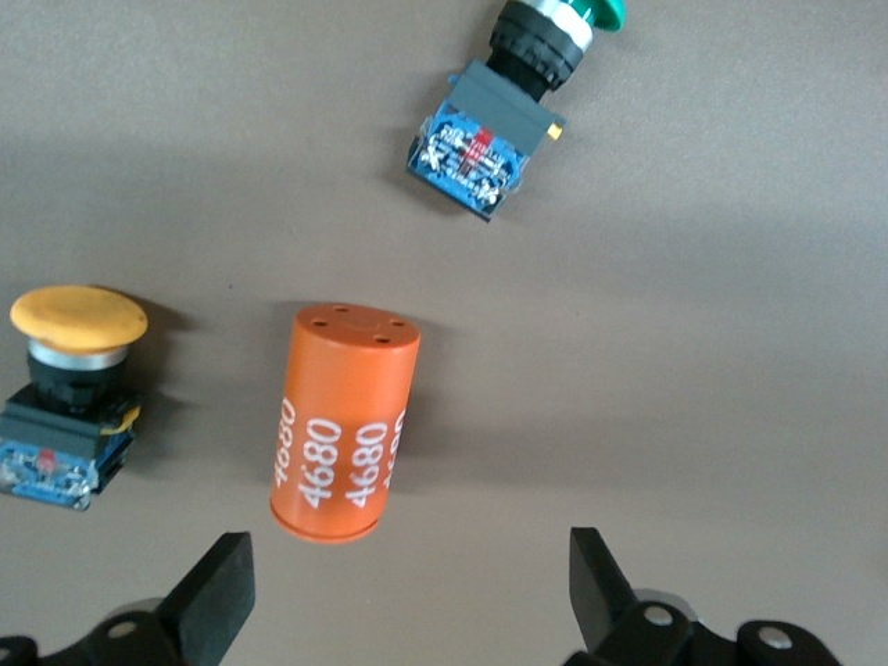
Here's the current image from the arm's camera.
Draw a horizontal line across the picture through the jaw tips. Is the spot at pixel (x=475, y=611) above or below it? below
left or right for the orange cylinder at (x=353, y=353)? left
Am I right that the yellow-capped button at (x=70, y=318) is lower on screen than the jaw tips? no
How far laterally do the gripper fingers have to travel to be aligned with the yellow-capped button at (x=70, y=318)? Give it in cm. 11.8 centimetres to the left
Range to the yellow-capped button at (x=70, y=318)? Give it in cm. 18.1 centimetres
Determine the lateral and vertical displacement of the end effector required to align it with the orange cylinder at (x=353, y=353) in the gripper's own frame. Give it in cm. 2.1 centimetres to the left, 5.6 centimetres up
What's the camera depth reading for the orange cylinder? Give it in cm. 17.7 centimetres
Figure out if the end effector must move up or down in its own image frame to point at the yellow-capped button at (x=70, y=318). up
